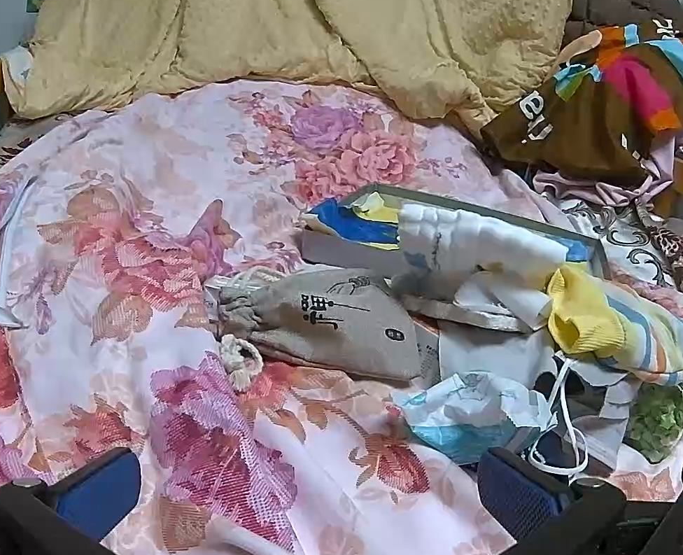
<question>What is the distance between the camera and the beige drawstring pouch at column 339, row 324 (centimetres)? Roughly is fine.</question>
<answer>I'd estimate 35 cm.</answer>
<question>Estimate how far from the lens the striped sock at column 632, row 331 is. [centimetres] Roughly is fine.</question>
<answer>The striped sock at column 632, row 331 sits about 31 cm away.</answer>
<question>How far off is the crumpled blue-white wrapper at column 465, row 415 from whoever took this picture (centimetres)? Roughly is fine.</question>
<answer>It's about 28 cm away.</answer>
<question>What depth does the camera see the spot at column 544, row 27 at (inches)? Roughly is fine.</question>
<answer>37 in.</answer>
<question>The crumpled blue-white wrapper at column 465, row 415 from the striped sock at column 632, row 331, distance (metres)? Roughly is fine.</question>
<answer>They're about 0.14 m apart.</answer>
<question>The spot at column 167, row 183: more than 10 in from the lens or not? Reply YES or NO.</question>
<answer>YES</answer>
